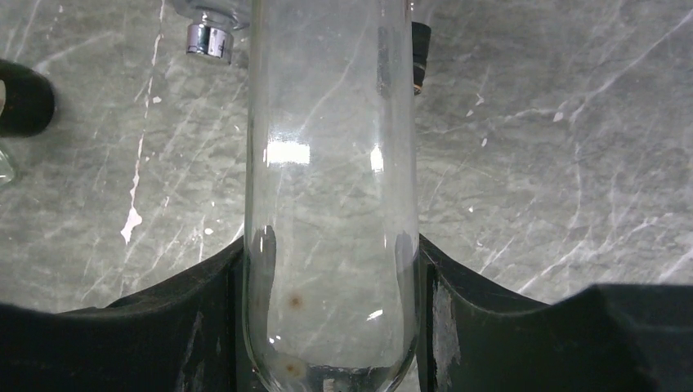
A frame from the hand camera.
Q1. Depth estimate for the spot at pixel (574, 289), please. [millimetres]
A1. 357 mm

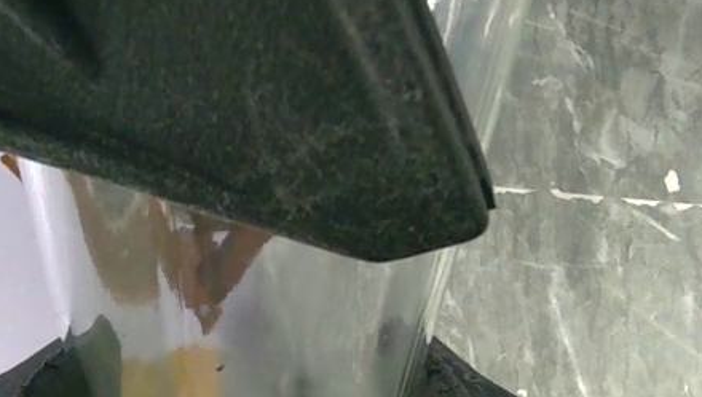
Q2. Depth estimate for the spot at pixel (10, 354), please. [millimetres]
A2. 589 mm

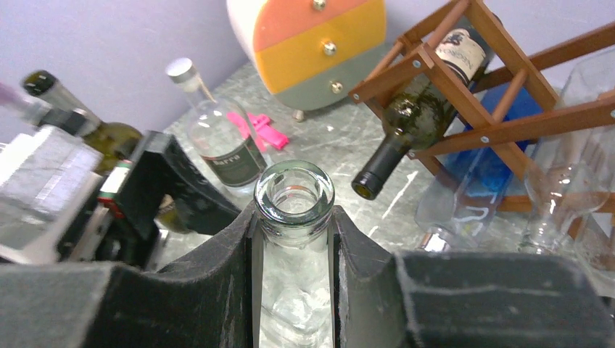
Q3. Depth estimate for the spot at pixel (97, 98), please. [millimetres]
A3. 593 mm

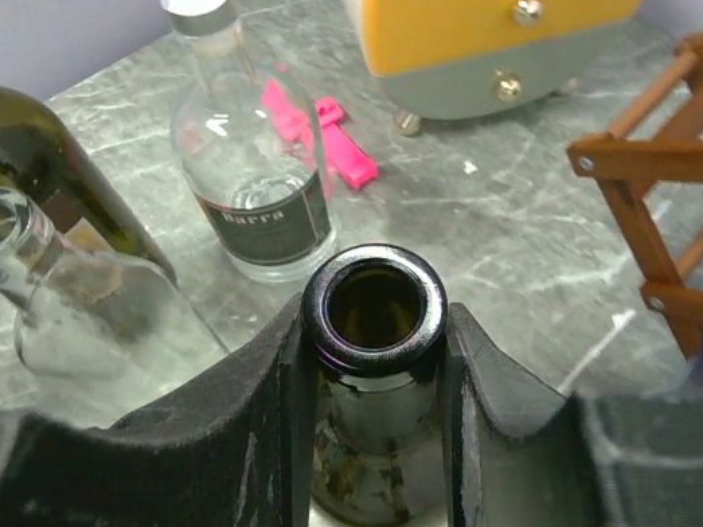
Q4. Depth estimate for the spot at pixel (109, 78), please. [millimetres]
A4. 578 mm

